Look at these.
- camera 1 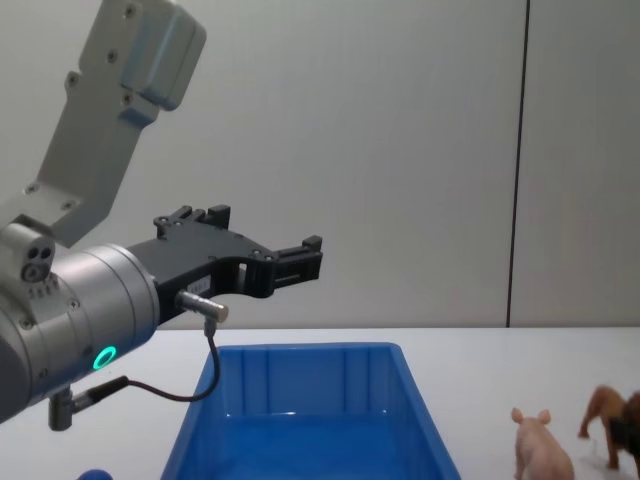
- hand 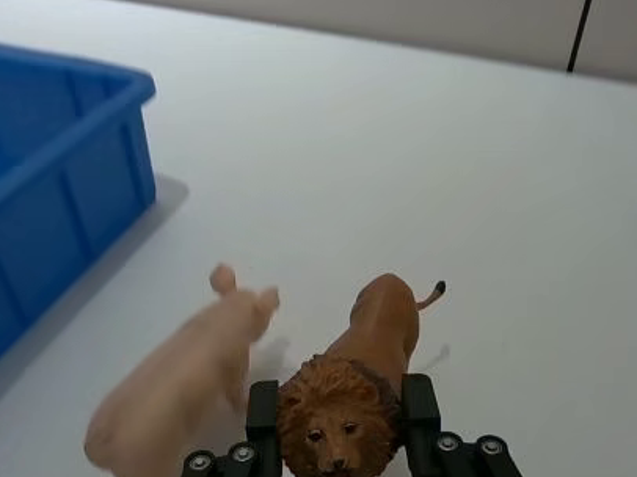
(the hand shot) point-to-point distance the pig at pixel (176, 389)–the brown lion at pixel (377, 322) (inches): 2.8
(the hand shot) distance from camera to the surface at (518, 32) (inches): 18.4
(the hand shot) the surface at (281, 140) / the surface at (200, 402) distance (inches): 8.9
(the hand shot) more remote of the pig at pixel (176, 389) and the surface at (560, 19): surface at (560, 19)
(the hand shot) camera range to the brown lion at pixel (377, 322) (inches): 7.1
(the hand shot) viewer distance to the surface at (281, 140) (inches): 15.7
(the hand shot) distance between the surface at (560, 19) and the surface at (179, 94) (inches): 11.1
